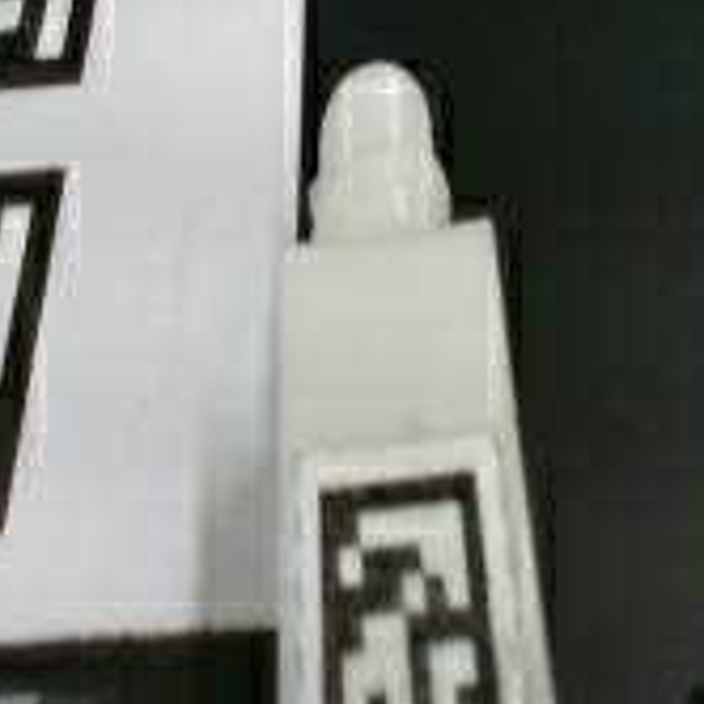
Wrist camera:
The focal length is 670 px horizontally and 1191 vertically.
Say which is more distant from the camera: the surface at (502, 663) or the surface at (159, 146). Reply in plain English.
The surface at (159, 146) is further.
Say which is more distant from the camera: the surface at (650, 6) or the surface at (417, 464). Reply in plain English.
The surface at (650, 6) is further.
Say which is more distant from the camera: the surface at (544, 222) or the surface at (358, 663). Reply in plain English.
The surface at (544, 222) is further.
